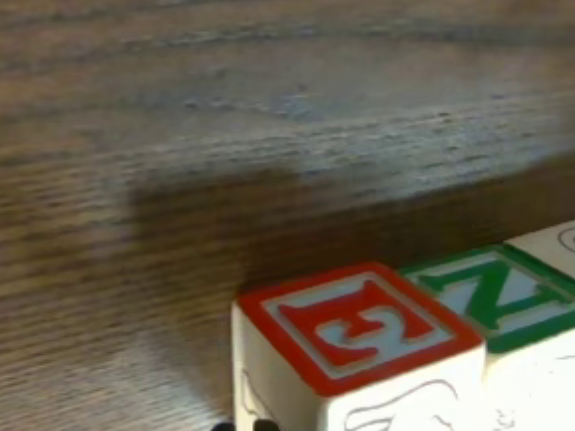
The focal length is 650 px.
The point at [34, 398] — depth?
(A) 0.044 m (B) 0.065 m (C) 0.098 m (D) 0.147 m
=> (C)
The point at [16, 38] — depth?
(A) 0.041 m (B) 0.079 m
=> (B)
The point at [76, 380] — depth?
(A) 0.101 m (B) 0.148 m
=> (A)
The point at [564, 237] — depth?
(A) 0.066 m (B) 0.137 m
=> (B)
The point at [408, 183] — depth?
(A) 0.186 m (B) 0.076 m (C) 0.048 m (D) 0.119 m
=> (D)
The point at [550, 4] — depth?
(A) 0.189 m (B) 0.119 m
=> (B)
